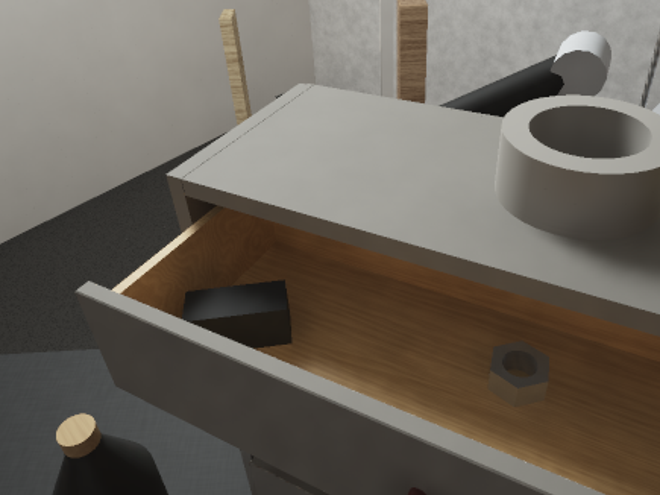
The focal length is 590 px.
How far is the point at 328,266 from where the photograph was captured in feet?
1.77

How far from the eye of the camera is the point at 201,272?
484 mm

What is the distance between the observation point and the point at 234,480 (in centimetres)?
77.8

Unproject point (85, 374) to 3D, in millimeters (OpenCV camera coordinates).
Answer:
(-383, 198, 940)

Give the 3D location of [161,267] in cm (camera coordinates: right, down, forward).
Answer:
(-12.5, 1.5, 44.1)

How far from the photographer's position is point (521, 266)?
35.1 centimetres

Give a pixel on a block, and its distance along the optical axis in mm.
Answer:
(243, 313), 444 mm

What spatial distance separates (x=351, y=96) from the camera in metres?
0.56

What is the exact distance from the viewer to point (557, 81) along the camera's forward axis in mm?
585

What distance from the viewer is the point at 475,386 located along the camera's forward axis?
42.2 centimetres

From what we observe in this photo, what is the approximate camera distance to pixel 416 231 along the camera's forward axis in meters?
0.39
